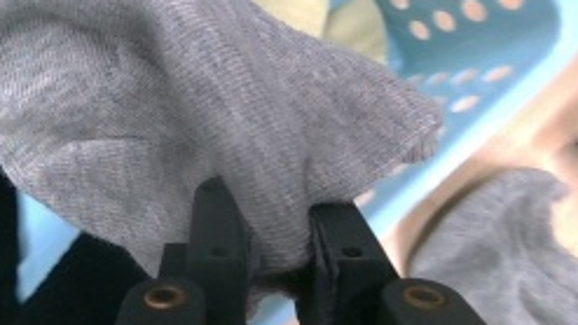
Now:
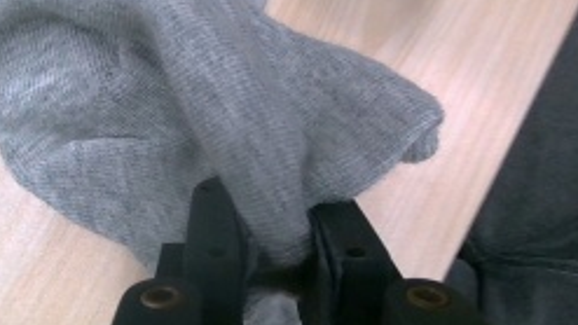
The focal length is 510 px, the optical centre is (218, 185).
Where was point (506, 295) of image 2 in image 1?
out of view
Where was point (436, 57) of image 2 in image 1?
out of view
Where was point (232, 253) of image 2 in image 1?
on the gripper
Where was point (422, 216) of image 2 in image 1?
out of view
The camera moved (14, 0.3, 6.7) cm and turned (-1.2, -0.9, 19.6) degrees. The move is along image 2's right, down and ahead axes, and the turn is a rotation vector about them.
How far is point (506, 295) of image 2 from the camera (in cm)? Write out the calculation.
In image 1: out of view, so can't triangulate
Depth ≈ 30.9 cm
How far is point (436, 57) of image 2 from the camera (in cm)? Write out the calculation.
In image 1: out of view, so can't triangulate
Depth ≈ 19.1 cm
